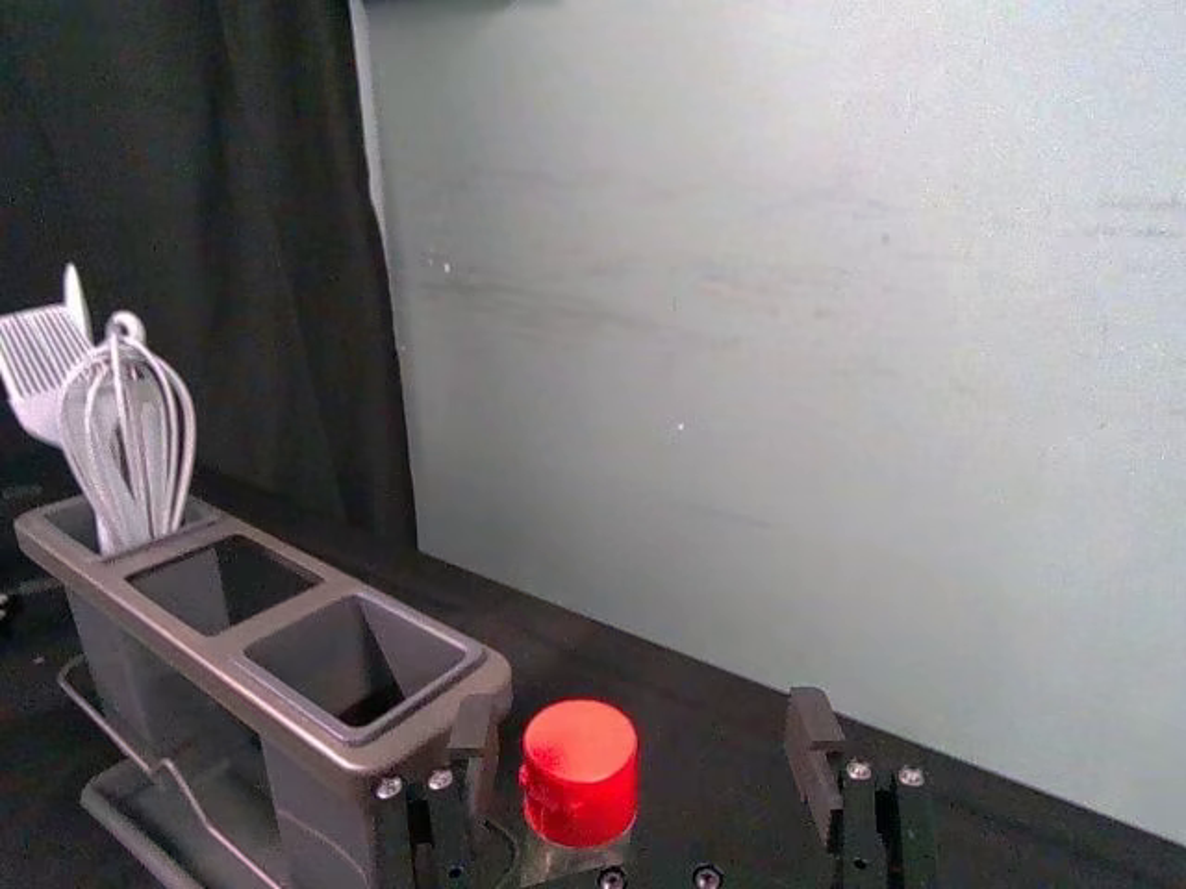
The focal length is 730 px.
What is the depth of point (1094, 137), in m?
0.521
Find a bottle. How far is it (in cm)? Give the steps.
Position in the image: (579, 773)
Opposite edges: (523, 793), (636, 793)
Size in pixels = 636 - 523 = 113 px
Physical size ≈ 2.8 cm
Depth = focal length · physical size / size in pixels = 730 · 2.8 / 113 = 18.1 cm
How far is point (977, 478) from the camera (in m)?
0.638
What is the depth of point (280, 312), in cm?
88.8
